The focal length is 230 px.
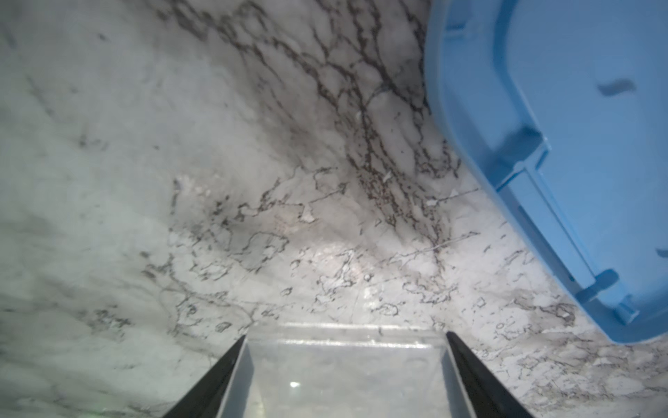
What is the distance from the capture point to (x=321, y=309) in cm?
12.6

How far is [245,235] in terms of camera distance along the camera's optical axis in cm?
9.8

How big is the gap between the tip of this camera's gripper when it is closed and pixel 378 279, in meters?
0.04

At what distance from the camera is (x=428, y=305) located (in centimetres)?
13.5

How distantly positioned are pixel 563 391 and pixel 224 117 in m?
0.34

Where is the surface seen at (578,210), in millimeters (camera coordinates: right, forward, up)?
(107, 106, 2)

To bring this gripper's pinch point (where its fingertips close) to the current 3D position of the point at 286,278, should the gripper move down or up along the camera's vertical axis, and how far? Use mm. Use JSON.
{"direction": "up", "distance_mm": 22}

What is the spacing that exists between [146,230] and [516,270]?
0.18 metres

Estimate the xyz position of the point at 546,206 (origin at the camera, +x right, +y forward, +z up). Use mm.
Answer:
(88, 102, 3)

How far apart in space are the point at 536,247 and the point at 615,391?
281 millimetres

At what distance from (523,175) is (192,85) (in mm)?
122

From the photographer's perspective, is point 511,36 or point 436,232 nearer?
point 511,36

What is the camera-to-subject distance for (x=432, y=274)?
4.85 inches

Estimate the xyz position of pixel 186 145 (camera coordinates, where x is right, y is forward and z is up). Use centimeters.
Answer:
(-5.4, 7.9, 2.2)

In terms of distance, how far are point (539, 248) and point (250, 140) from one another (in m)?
0.13

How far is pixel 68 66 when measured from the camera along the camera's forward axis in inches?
2.58

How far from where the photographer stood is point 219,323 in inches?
4.76

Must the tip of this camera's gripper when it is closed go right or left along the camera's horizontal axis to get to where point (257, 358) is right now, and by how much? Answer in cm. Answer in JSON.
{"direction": "left", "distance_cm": 3.7}

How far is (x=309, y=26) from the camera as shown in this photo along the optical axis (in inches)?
2.68

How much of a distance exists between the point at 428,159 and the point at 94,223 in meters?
0.13

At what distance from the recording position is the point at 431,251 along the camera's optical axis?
4.54 inches

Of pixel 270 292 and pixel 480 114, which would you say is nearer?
pixel 480 114

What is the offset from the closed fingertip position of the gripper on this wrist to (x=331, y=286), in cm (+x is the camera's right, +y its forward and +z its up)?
(-0.6, 2.5, 1.7)

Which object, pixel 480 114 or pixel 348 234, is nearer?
pixel 480 114

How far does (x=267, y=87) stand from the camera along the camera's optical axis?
0.243ft
